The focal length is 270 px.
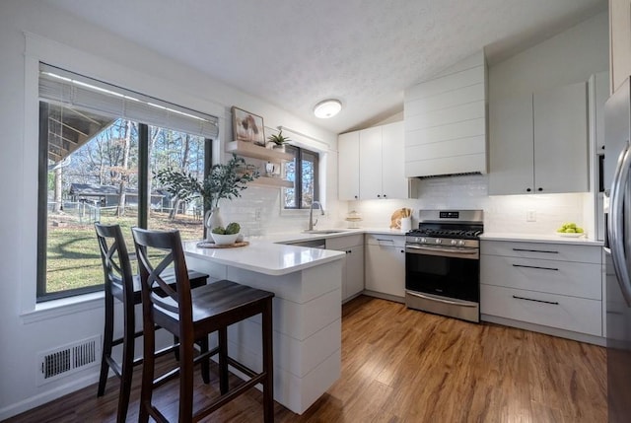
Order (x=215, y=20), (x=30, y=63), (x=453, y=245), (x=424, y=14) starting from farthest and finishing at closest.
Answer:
(x=453, y=245) > (x=424, y=14) > (x=215, y=20) > (x=30, y=63)

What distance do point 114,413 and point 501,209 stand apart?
3902 mm

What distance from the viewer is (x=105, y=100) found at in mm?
1803

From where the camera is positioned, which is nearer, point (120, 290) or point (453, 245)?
point (120, 290)

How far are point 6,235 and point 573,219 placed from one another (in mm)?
4601

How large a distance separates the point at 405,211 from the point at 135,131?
317cm

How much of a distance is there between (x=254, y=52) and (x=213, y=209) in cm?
137

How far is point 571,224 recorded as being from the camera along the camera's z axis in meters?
2.67

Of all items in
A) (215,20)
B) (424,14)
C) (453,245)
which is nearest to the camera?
(215,20)

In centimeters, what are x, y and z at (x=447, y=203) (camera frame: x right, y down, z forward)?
(171, -10, 348)

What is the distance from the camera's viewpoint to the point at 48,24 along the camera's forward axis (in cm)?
160

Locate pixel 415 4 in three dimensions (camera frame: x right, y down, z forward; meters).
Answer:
(0.81, -1.69, 2.18)

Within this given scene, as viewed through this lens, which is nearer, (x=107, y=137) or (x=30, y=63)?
(x=30, y=63)

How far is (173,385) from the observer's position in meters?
1.76

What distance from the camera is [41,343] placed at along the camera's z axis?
5.20 ft

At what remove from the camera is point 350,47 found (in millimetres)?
2479

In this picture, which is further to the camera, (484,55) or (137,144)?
(484,55)

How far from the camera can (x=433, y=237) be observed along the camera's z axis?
2961 mm

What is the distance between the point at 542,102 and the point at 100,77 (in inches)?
153

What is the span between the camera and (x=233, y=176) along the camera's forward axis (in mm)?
2037

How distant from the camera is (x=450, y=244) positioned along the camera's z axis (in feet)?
9.37

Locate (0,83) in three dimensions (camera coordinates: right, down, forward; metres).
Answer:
(-1.71, -0.70, 1.46)

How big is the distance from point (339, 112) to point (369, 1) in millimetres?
1515
